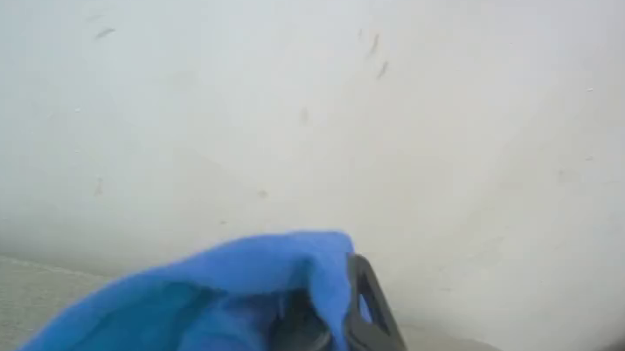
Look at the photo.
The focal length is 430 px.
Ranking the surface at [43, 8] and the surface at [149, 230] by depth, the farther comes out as the surface at [149, 230].
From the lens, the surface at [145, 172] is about 0.37 m away.
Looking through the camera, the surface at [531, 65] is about 0.36 m away.
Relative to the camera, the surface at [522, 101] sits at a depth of 0.39 m.
